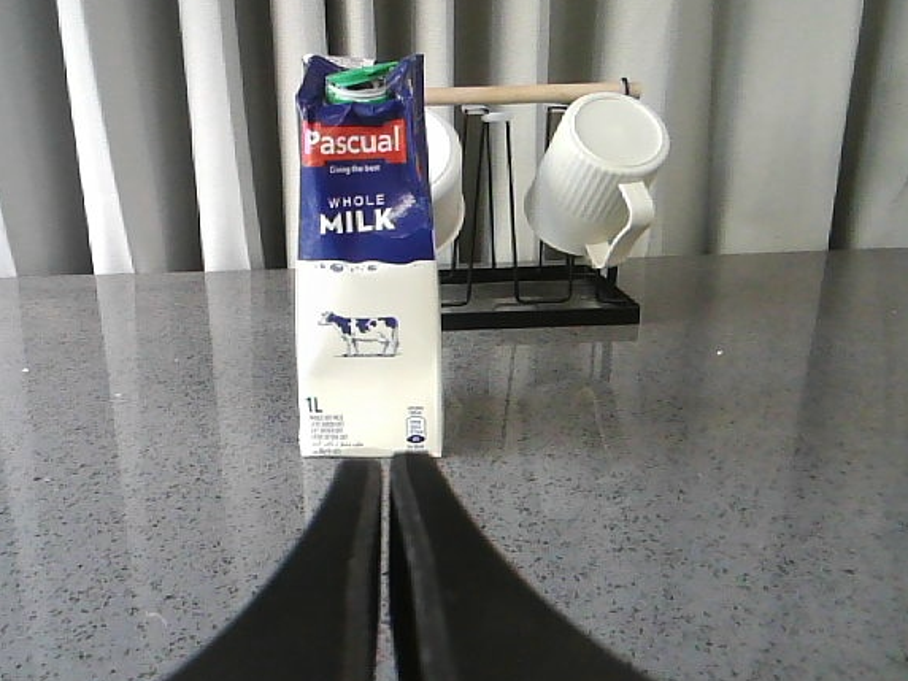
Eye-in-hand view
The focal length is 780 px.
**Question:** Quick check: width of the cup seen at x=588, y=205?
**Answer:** 0.084 m

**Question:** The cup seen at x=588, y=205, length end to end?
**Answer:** 0.120 m

